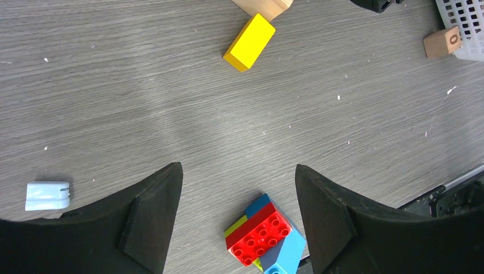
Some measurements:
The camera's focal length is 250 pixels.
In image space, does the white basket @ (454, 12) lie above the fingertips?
yes
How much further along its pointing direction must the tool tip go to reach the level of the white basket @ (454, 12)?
around 26.9 cm
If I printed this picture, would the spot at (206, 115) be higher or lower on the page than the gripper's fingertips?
higher
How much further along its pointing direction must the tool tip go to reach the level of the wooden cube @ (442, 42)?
around 23.9 cm
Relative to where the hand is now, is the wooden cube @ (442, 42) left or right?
right
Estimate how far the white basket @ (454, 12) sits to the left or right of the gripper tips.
right 30.1 cm
